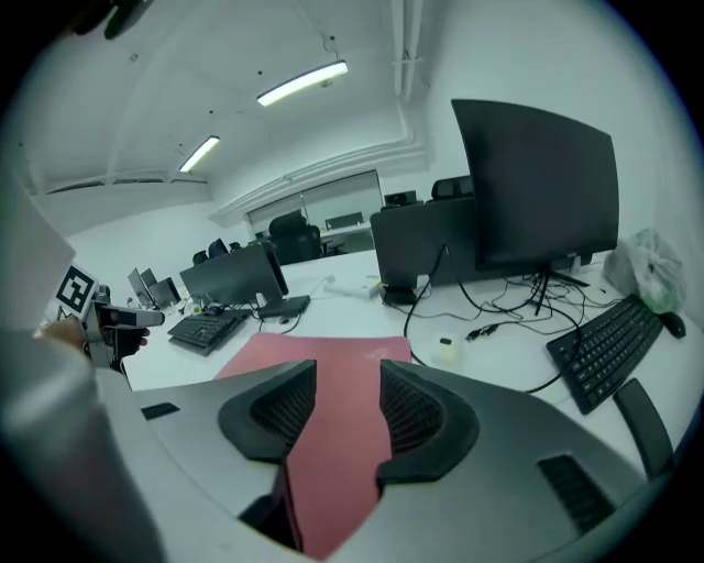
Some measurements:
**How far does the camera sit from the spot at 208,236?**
Somewhere near 132.8 inches.

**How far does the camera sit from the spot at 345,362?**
Somewhere near 12.0 inches.

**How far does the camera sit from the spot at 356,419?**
Somewhere near 7.8 inches.

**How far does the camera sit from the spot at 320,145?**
Somewhere near 105.7 inches.

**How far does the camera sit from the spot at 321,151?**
Somewhere near 107.6 inches.

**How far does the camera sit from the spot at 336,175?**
Somewhere near 122.0 inches.

